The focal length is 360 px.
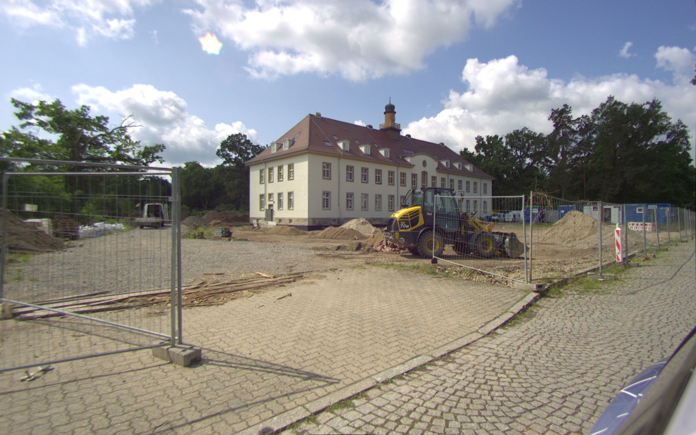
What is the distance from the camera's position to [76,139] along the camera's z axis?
52.3 m

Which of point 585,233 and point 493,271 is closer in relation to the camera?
point 493,271

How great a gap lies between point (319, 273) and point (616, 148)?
2979 inches

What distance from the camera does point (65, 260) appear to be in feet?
38.1

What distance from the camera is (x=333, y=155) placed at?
4874 cm

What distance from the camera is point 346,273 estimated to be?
908 centimetres

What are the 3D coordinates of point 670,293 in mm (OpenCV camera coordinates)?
(6637, 1551, 7293)

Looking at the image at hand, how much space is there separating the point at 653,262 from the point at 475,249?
19.2 feet

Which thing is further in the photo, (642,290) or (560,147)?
(560,147)

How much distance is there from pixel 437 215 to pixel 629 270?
581 cm

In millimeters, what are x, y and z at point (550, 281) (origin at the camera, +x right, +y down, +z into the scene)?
(4653, 1466, 8099)

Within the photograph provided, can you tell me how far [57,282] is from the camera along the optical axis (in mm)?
7899

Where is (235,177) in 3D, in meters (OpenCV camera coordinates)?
(-24.03, -7.65, 79.83)

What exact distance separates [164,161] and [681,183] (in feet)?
333

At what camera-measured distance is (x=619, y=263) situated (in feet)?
36.9

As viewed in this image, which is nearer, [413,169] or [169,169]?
[169,169]

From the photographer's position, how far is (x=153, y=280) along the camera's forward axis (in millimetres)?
7916

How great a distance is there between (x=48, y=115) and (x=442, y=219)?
60.9 metres

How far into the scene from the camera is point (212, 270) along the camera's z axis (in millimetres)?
9203

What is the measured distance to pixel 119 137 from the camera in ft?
162

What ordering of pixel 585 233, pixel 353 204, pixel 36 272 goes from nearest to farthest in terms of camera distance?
pixel 36 272
pixel 585 233
pixel 353 204

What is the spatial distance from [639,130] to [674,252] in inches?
2578

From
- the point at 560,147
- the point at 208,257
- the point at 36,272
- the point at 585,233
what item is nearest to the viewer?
the point at 36,272
